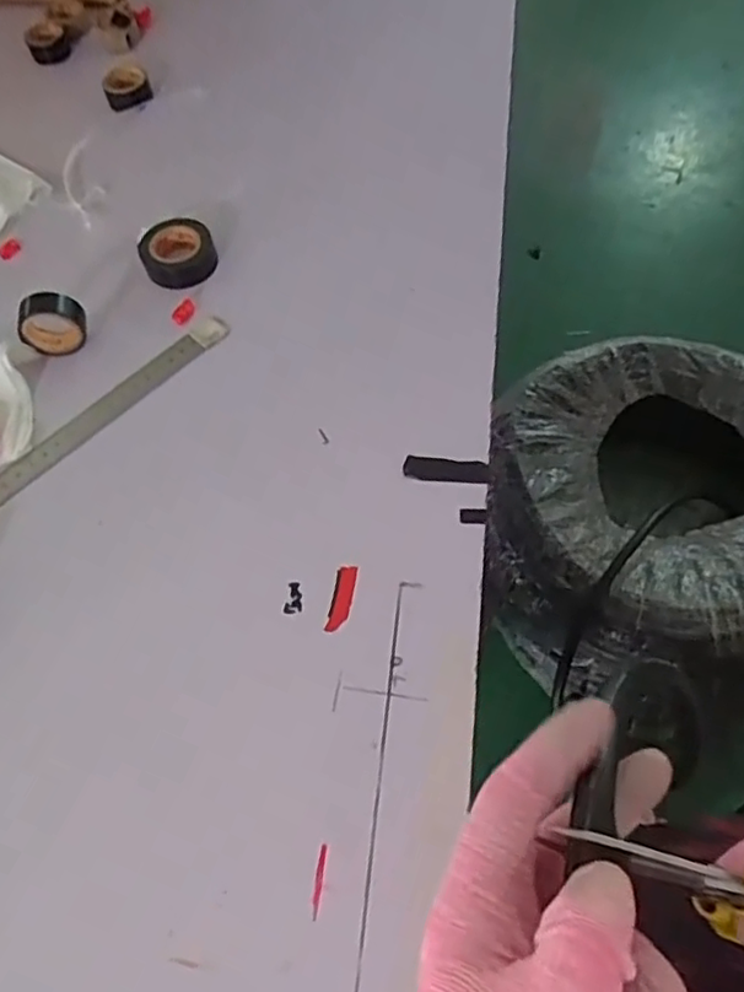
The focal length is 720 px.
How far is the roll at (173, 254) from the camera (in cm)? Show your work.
Edge pixels: (137, 254), (217, 254)
True size ≈ 5.7 cm
Size in the image = 217 - 137 = 80 px
Distance from the camera = focal length · true size / size in the image = 720 · 5.7 / 80 = 51.3 cm
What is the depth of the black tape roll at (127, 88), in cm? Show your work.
Edge pixels: (104, 94), (148, 77)
True size ≈ 4.0 cm
Size in the image = √((148 - 104)² + (94 - 77)²) = 47 px
Distance from the camera = focal length · true size / size in the image = 720 · 4.0 / 47 = 61.3 cm
